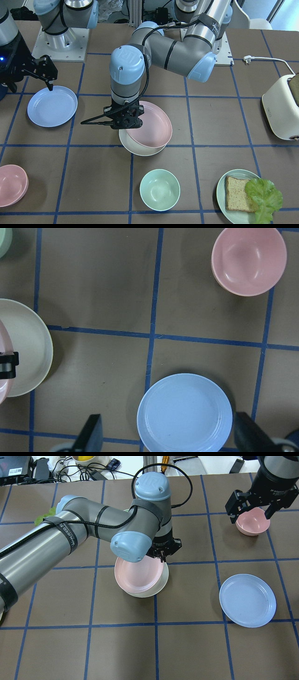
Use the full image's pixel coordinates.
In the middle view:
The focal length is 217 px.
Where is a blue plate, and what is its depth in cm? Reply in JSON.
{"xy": [184, 412], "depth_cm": 47.4}
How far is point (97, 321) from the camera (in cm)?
45.7
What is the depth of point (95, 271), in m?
0.447
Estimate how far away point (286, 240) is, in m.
0.438
